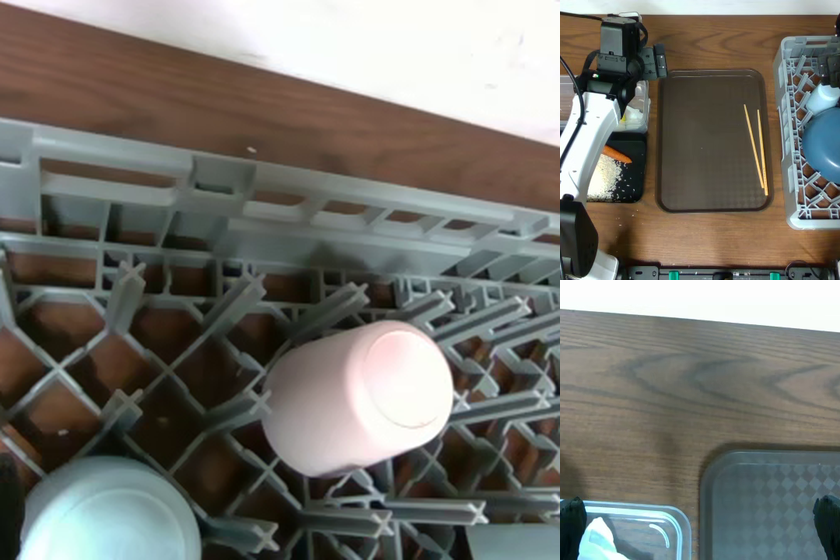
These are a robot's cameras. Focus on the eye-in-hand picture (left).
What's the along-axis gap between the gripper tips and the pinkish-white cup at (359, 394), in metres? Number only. 0.121
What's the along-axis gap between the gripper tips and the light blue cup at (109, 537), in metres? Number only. 0.055
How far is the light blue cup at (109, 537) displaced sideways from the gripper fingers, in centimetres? left: 6.4
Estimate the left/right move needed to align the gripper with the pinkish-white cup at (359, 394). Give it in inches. right: 0.9
